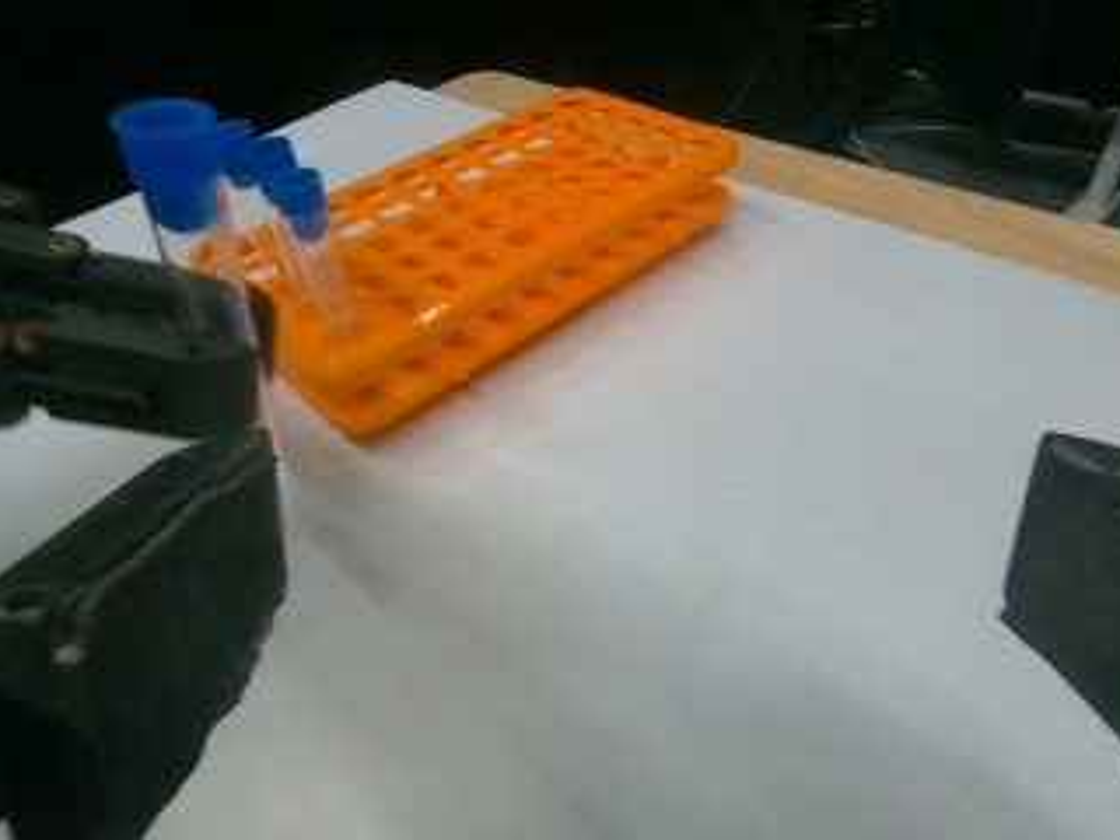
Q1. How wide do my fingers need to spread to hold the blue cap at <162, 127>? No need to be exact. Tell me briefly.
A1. Maybe 15 mm.

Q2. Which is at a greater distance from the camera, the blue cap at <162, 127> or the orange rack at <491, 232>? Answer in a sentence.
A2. The orange rack is the more distant one.

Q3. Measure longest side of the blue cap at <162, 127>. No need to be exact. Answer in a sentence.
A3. It measures roughly 23 mm.

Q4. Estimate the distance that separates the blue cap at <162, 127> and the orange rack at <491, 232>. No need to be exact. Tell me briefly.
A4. Somewhere around 208 mm.

